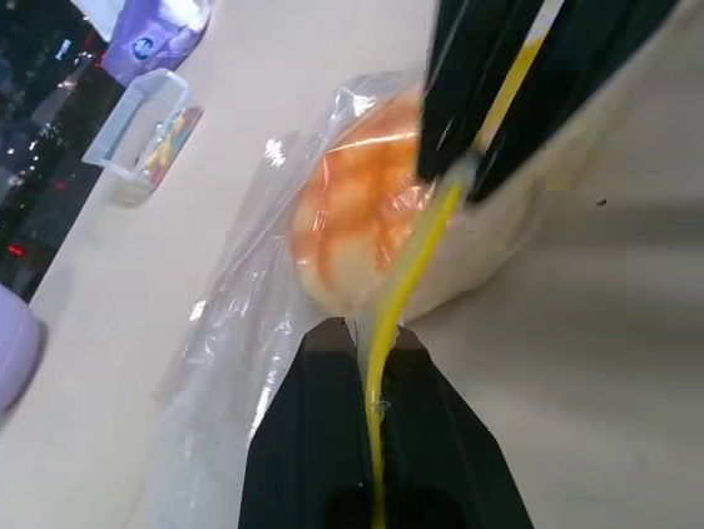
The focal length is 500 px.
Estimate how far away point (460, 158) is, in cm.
8.0
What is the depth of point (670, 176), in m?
0.14
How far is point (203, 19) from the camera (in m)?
0.56
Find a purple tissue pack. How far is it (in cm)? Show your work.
Location: (159, 28)
Endpoints: (116, 21), (192, 49)
Apparent span = sqrt((192 - 116)**2 + (49 - 21)**2) = 81 px
True span ~ 9.1 cm
Depth = focal length * true span / apparent span = 500 * 9.1 / 81 = 56.2 cm
